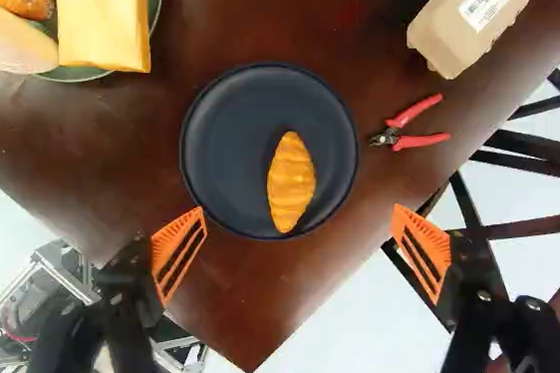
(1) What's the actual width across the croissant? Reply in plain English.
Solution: The physical width of the croissant comes out to 6.7 centimeters.
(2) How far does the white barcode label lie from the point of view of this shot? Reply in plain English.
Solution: The white barcode label appears at a camera distance of 28.1 centimeters.
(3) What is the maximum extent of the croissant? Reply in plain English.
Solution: The maximum extent of the croissant is roughly 14.2 centimeters.
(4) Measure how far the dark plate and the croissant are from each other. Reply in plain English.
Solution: Taking depth into account, the dark plate and the croissant are 13.2 centimeters apart.
